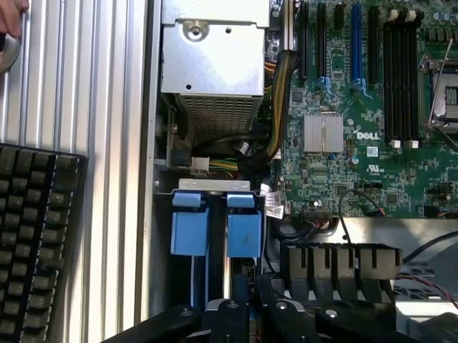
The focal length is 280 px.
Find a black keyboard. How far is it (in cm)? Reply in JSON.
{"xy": [40, 180], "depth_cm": 29.0}
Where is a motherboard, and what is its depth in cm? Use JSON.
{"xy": [365, 131], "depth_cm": 31.7}
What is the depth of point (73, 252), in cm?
31.9
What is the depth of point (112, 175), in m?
0.33
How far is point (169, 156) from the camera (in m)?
0.19
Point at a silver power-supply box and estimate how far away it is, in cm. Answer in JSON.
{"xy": [213, 37], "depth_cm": 17.0}
